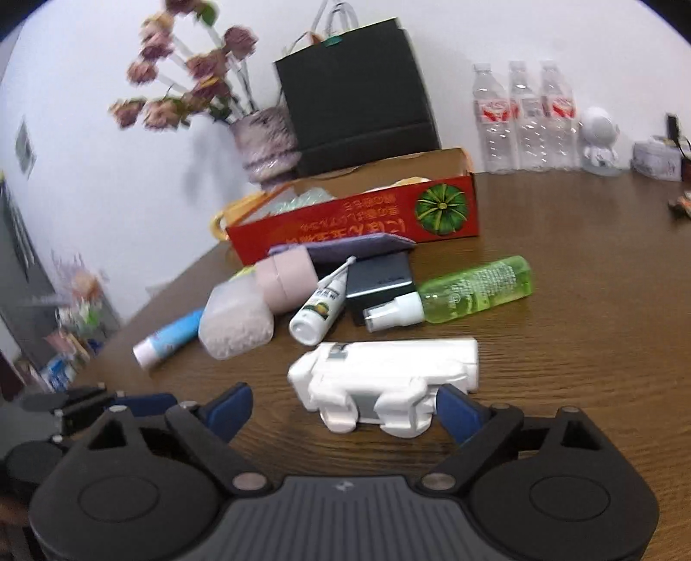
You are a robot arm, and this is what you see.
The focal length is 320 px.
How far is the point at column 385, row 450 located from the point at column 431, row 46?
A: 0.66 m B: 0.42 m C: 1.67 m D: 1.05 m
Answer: A
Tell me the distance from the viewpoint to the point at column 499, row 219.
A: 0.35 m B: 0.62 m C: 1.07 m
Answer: A
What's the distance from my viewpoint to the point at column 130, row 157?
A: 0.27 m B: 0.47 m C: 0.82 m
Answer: C
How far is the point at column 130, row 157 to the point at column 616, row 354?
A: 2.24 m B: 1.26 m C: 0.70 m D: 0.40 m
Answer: B
